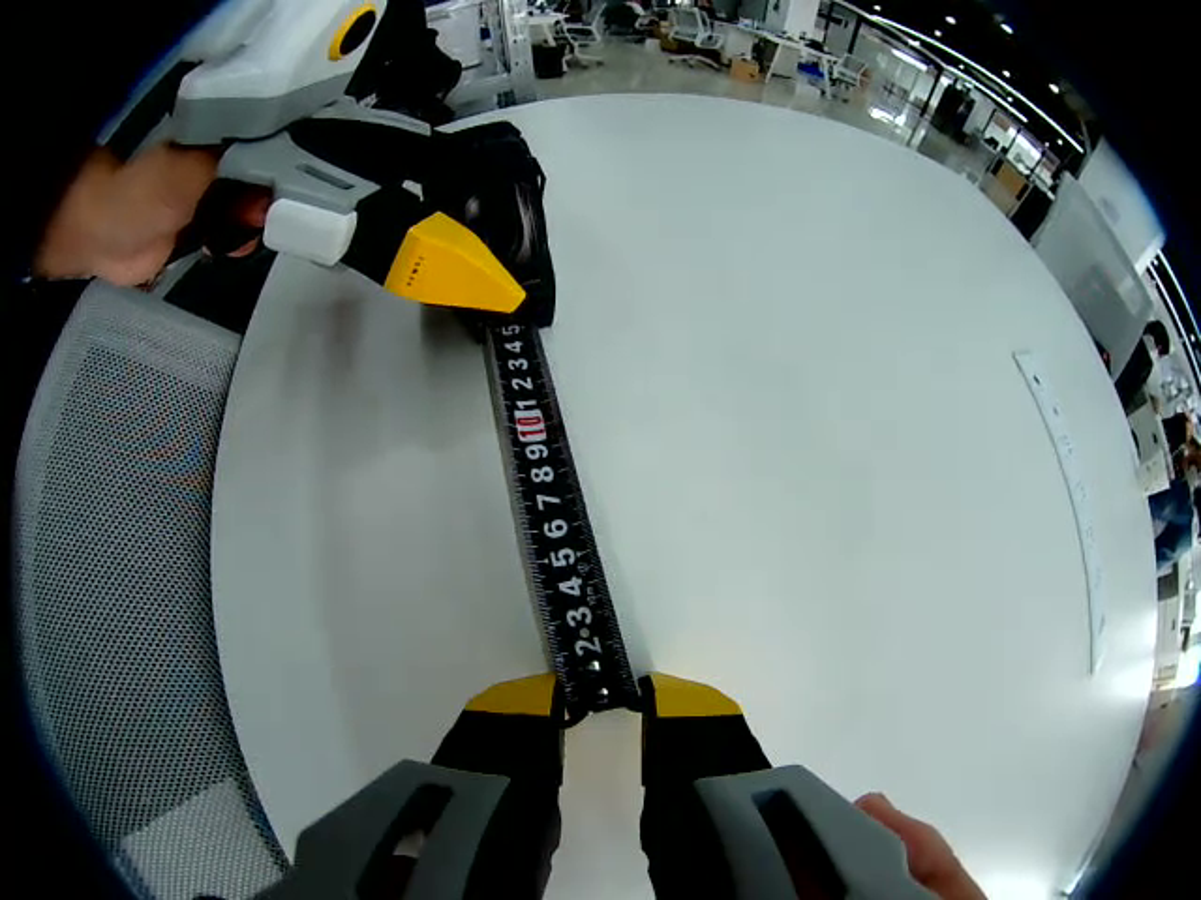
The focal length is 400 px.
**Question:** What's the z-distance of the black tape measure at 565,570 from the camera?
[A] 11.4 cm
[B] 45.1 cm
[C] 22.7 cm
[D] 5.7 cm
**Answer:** A

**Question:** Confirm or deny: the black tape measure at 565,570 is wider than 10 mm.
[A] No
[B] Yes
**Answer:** B

